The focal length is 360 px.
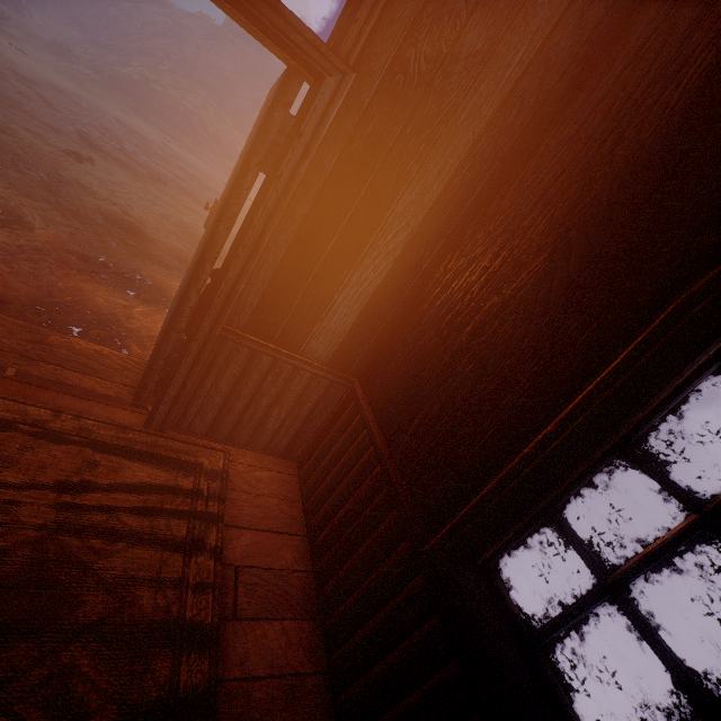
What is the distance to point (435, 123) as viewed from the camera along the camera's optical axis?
6.20 feet

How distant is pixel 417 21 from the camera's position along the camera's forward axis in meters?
1.65

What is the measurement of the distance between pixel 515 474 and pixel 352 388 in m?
1.44

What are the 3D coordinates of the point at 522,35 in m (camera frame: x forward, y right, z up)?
(1.78, 0.80, 1.61)

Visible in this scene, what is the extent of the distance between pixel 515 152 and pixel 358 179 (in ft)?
3.09

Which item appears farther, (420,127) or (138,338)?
(138,338)

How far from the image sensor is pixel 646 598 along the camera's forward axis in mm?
6688

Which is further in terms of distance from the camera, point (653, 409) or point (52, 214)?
point (52, 214)

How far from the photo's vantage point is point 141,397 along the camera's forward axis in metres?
2.39

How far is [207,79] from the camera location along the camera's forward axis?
2633cm

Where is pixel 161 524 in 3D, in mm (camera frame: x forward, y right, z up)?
(1874, -1034, -852)

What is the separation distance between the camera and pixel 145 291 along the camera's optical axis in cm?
556

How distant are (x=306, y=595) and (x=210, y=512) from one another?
73 centimetres

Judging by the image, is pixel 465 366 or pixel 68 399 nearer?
pixel 465 366

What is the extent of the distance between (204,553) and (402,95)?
2.54 m

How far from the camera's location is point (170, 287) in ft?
20.0

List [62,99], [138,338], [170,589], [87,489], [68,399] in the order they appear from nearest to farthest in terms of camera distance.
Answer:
[170,589]
[87,489]
[68,399]
[138,338]
[62,99]

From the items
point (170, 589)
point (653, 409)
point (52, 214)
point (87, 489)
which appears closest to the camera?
point (653, 409)

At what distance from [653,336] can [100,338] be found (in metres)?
4.96

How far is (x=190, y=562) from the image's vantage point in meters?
1.80

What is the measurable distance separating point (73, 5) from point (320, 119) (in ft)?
136

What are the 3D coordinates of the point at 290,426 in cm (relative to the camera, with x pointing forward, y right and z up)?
(268, -52, -49)

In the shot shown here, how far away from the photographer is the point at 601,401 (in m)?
1.19
